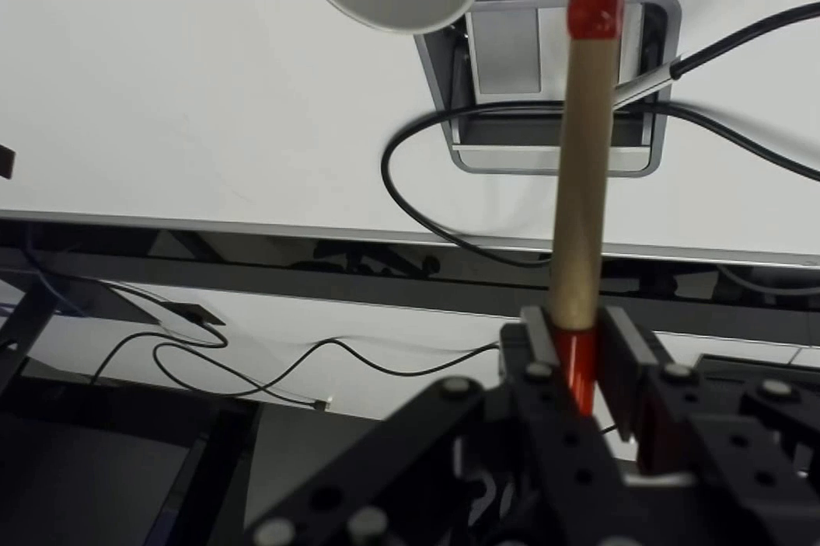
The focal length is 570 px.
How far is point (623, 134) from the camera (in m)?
0.41
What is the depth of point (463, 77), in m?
0.41
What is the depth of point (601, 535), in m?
0.07
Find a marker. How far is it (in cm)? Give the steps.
Pixel: (585, 179)
Opposite edges: (556, 204), (604, 208)
Apparent size = √((604 − 556)² + (208 − 204)²) = 48 px
Real size ≈ 1.3 cm
Distance = focal length × real size / apparent size = 570 × 1.3 / 48 = 15.4 cm
